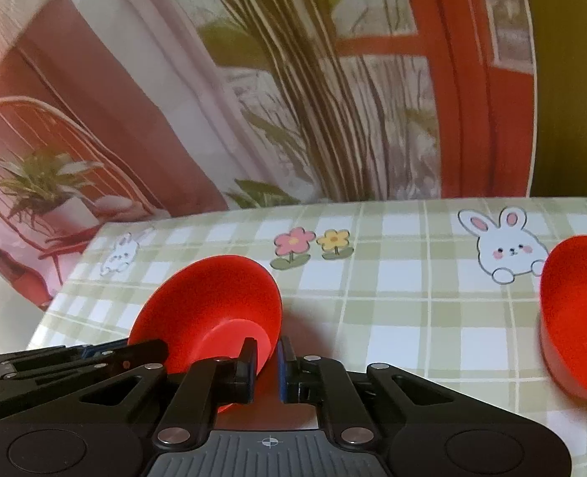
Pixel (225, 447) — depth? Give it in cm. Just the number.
4.9
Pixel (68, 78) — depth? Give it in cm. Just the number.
26.3
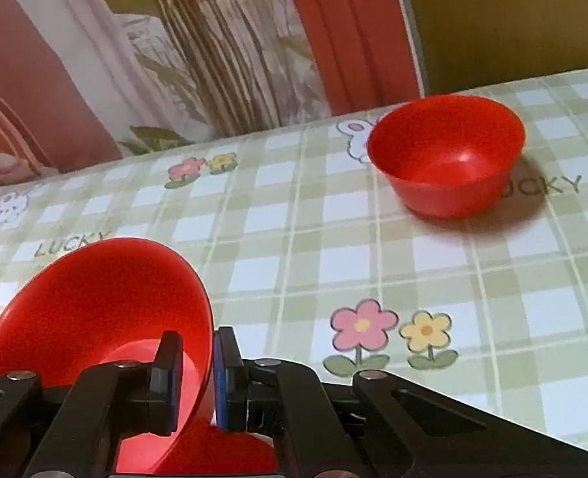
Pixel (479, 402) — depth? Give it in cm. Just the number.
23.6
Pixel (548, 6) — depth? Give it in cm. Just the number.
42.5
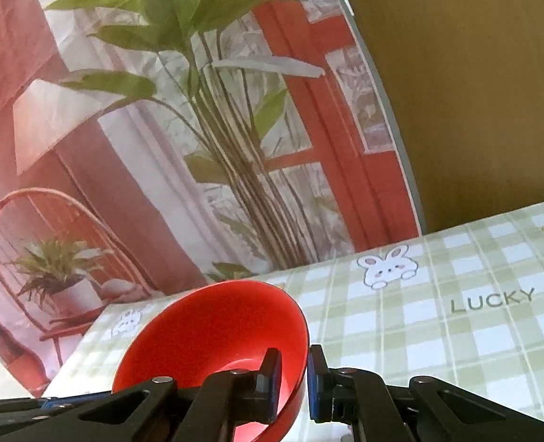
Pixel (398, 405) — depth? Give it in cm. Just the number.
7.6
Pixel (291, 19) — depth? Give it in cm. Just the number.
40.3
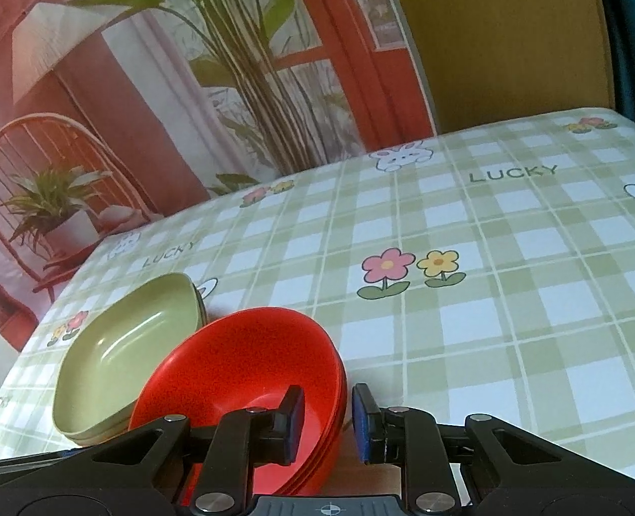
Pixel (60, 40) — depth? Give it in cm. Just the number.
41.7
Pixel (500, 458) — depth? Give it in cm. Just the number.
6.2
